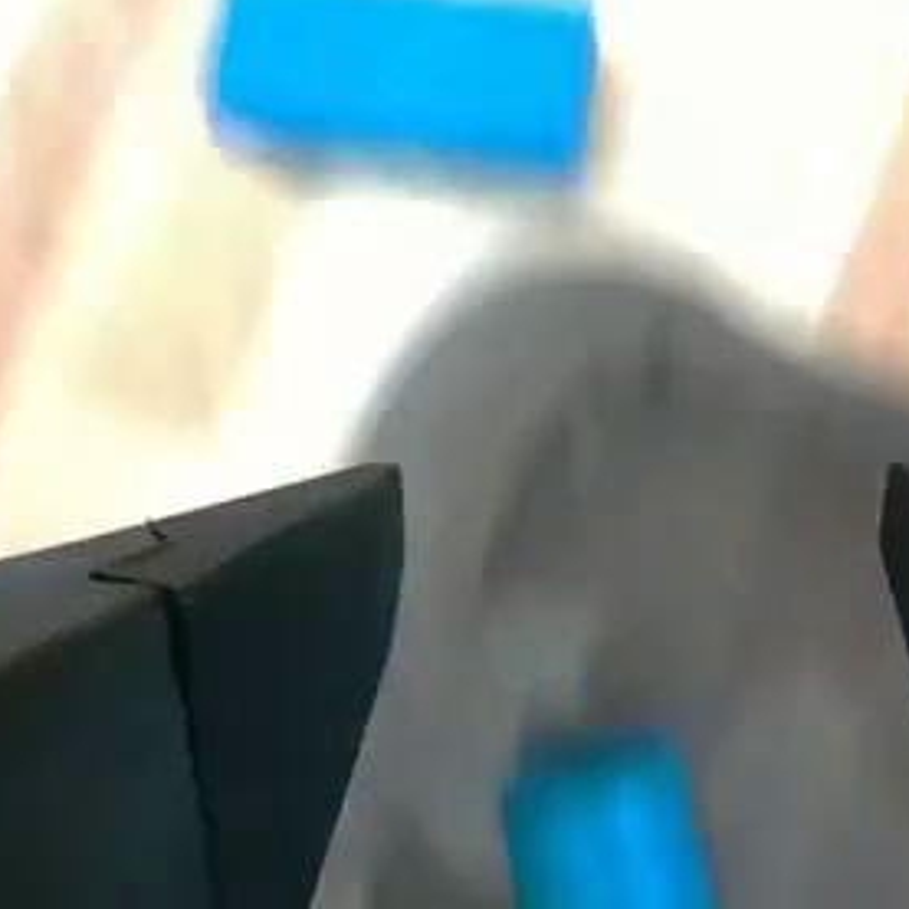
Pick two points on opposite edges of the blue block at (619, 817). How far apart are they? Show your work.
Actual size ≈ 3.0 cm
Edge pixels: (507, 817), (690, 817)
Size in pixels = 690 − 507 = 183 px
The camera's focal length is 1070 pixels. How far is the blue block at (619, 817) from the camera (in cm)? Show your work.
Depth = focal length × actual size / size in pixels = 1070 × 3.0 / 183 = 17.5 cm
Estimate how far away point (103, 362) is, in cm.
19.8
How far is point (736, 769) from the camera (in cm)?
18.5
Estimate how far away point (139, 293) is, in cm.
19.8
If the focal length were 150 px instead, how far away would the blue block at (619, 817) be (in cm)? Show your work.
Depth = focal length × actual size / size in pixels = 150 × 3.0 / 183 = 2.5 cm
